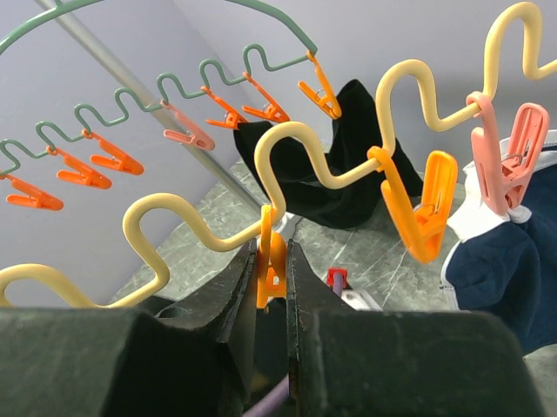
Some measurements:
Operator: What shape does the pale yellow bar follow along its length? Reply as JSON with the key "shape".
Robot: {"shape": "wavy"}
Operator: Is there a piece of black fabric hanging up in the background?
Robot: Yes, there is.
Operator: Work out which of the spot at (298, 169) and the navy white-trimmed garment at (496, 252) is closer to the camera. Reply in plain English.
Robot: Comparing the spot at (298, 169) and the navy white-trimmed garment at (496, 252), the smaller distance from the camera belongs to the navy white-trimmed garment at (496, 252).
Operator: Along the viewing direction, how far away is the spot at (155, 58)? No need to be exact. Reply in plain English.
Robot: Along the camera's viewing axis, the spot at (155, 58) is 74 centimeters out.
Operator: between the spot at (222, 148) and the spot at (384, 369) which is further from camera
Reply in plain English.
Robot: Between the spot at (222, 148) and the spot at (384, 369), the greater distance from the camera belongs to the spot at (222, 148).
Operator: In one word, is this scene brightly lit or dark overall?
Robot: Bright
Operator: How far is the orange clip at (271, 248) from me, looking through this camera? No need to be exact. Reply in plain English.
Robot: In camera coordinates, the orange clip at (271, 248) has a depth of 14 centimeters.
